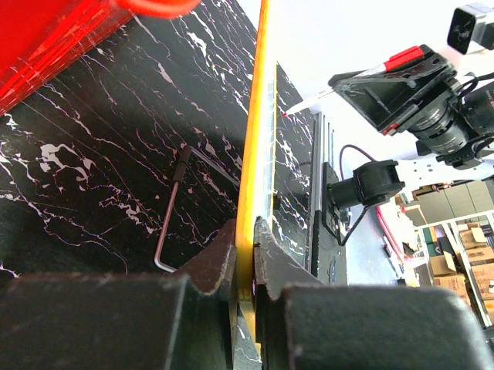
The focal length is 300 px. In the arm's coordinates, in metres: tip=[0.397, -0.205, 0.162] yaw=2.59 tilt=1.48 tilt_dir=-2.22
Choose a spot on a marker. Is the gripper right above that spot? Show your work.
Marker: pixel (414, 53)
Going straight down, the gripper lands at: (95, 279)
Error right in the image ≈ 0.167 m
Error up in the image ≈ 0.244 m
Image right, in the arm's axes = (cos(yaw), sin(yaw)) = (cos(2.59), sin(2.59)) = (-0.852, 0.524)
Image up, in the arm's axes = (-sin(yaw), cos(yaw)) = (-0.524, -0.852)
Move = error right × image right + error up × image up = 0.167 × (-0.852, 0.524) + 0.244 × (-0.524, -0.852) = (-0.270, -0.120) m
New position = tip + move = (0.397, -0.205) + (-0.270, -0.120) = (0.127, -0.325) m
Length of the move = √((-0.270)² + (-0.120)²) = 0.295 m
Lined up (within 0.02 m)? 0.295 ≥ 0.02, so no
